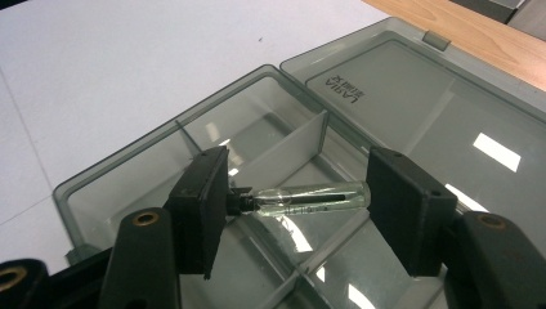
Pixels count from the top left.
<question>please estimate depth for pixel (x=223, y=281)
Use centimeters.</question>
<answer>I'd say 14.1 cm.</answer>
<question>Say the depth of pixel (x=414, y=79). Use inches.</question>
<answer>Around 8.3 in.</answer>
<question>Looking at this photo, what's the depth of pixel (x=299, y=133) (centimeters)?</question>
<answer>Roughly 14.1 cm.</answer>
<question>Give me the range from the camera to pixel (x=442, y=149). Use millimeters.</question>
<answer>It's about 178 mm away.</answer>
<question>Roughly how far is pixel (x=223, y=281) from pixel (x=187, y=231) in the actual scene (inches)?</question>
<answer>Estimated: 3.4 in.</answer>
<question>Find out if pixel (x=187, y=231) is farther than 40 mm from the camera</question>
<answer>Yes</answer>
